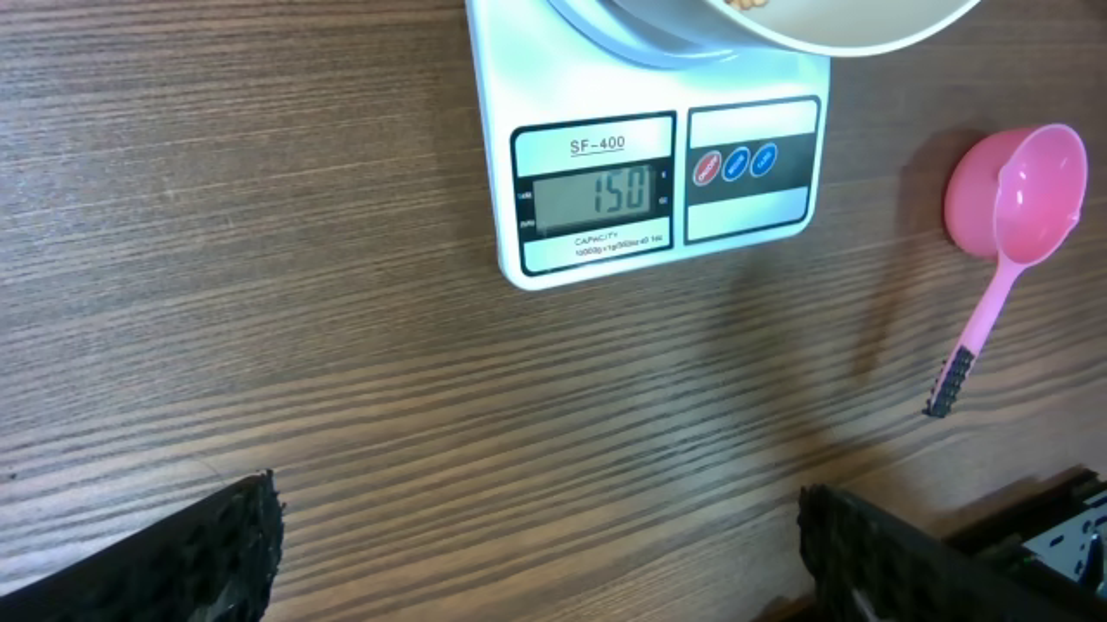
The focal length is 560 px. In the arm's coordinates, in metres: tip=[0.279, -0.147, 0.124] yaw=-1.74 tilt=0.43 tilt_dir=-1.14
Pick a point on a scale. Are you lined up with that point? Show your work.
Scale: at (654, 132)
Where the gripper would land: (430, 324)
Offset right in the image ≈ 0.084 m
Offset up in the image ≈ 0.075 m
Image right, in the arm's axes = (cos(yaw), sin(yaw)) = (cos(-1.74), sin(-1.74)) = (-0.168, -0.986)
Image up, in the arm's axes = (-sin(yaw), cos(yaw)) = (0.986, -0.168)
Move = offset right * image right + offset up * image up = 0.084 * (-0.168, -0.986) + 0.075 * (0.986, -0.168) = (0.060, -0.095) m
Goal = tip + move = (0.279, -0.147) + (0.060, -0.095) = (0.339, -0.242) m
Length of the move = sqrt(0.060^2 + (-0.095)^2) = 0.112 m
Lined up (within 0.02 m)? 0.112 >= 0.02, so no
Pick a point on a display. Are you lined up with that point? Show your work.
Display: at (601, 196)
Where the gripper would land: (430, 324)
Offset right in the image ≈ 0.063 m
Offset up in the image ≈ 0.050 m
Image right, in the arm's axes = (cos(yaw), sin(yaw)) = (cos(-1.74), sin(-1.74)) = (-0.168, -0.986)
Image up, in the arm's axes = (-sin(yaw), cos(yaw)) = (0.986, -0.168)
Move = offset right * image right + offset up * image up = 0.063 * (-0.168, -0.986) + 0.050 * (0.986, -0.168) = (0.039, -0.071) m
Goal = tip + move = (0.279, -0.147) + (0.039, -0.071) = (0.318, -0.218) m
Length of the move = sqrt(0.039^2 + (-0.071)^2) = 0.081 m
Lined up (within 0.02 m)? 0.081 >= 0.02, so no
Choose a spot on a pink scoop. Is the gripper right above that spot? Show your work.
Pink scoop: at (1016, 213)
Where the gripper would land: (430, 324)
Offset right in the image ≈ 0.326 m
Offset up in the image ≈ 0.044 m
Image right, in the arm's axes = (cos(yaw), sin(yaw)) = (cos(-1.74), sin(-1.74)) = (-0.168, -0.986)
Image up, in the arm's axes = (-sin(yaw), cos(yaw)) = (0.986, -0.168)
Move = offset right * image right + offset up * image up = 0.326 * (-0.168, -0.986) + 0.044 * (0.986, -0.168) = (-0.011, -0.329) m
Goal = tip + move = (0.279, -0.147) + (-0.011, -0.329) = (0.268, -0.476) m
Length of the move = sqrt((-0.011)^2 + (-0.329)^2) = 0.329 m
Lined up (within 0.02 m)? 0.329 >= 0.02, so no
